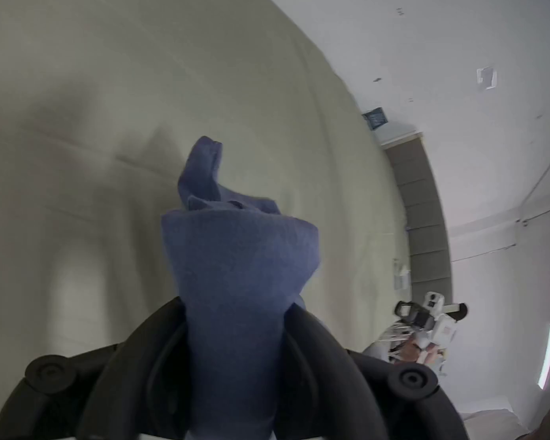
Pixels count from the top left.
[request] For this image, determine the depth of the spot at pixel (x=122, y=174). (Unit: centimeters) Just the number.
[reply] 12.9
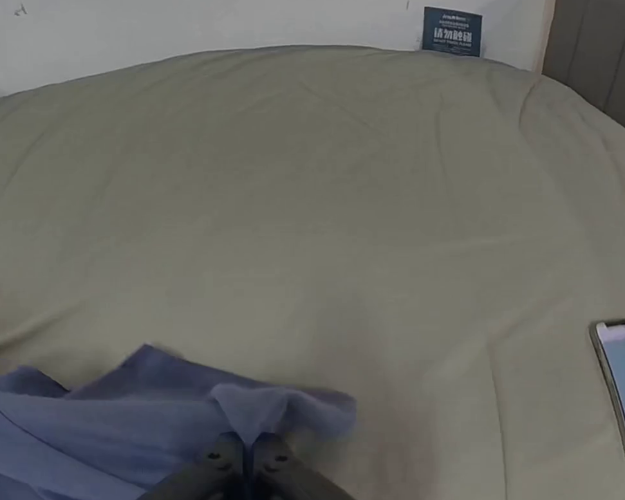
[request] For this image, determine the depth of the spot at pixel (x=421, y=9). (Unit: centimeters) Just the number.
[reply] 85.5
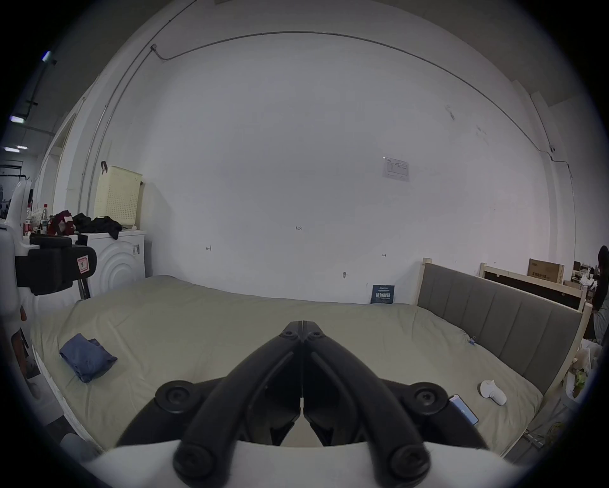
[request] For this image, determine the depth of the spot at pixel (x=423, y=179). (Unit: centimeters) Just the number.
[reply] 114.3
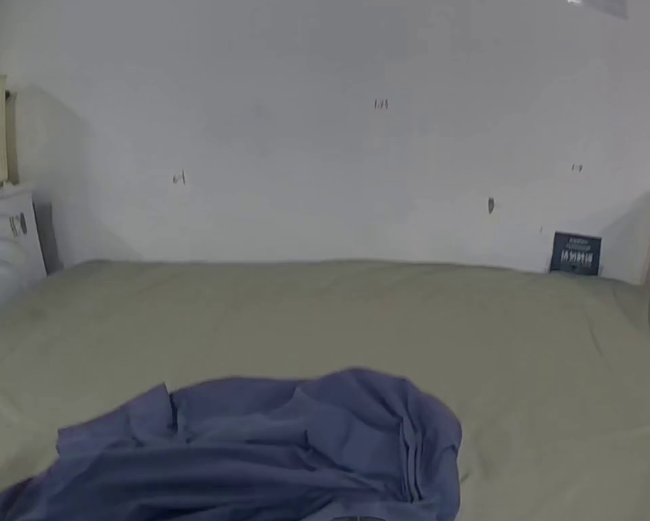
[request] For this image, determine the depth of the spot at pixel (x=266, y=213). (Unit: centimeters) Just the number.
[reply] 119.8
